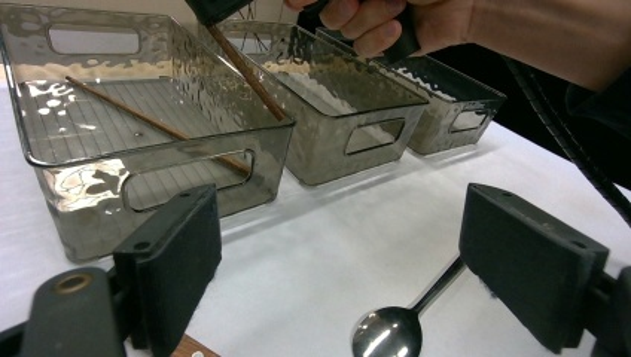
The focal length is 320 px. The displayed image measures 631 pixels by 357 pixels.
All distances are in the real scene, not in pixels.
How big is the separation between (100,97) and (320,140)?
247 mm

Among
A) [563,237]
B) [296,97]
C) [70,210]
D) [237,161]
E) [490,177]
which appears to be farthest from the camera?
[490,177]

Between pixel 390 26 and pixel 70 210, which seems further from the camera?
pixel 390 26

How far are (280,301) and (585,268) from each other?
0.173 m

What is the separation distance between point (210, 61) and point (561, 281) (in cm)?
32.5

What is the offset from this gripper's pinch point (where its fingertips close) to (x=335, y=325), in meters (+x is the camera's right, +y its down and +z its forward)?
(0.003, 0.084, 0.088)

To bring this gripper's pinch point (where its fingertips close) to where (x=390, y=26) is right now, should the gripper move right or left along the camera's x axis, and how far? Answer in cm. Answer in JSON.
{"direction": "right", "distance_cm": 3.6}

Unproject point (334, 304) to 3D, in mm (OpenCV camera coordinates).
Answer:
(12, 83, 213)

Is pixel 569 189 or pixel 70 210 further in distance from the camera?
pixel 569 189

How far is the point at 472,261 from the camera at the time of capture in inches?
3.61

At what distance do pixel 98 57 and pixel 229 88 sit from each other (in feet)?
0.595

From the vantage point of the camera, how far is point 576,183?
45.8 cm

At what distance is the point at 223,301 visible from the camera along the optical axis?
0.196 metres

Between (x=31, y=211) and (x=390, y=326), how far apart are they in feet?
0.816

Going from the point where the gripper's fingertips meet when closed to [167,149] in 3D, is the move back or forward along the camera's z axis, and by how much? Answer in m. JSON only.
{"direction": "forward", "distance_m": 0.067}

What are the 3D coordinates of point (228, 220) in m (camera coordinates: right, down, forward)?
(-0.067, 0.032, 0.248)

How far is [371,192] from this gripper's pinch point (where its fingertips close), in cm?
21.5

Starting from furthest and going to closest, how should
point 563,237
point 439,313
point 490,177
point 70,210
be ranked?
point 490,177
point 439,313
point 70,210
point 563,237

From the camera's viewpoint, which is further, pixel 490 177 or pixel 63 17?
pixel 490 177

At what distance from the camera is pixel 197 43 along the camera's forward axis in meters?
0.332

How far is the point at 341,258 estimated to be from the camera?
24.6 centimetres

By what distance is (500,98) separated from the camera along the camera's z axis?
438 millimetres

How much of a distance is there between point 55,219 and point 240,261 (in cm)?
10.7

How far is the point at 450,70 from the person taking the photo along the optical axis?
506 mm

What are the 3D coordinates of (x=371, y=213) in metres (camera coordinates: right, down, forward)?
(0.051, 0.032, 0.298)

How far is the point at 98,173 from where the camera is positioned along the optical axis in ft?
0.541

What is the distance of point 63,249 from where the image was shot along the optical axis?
199 mm
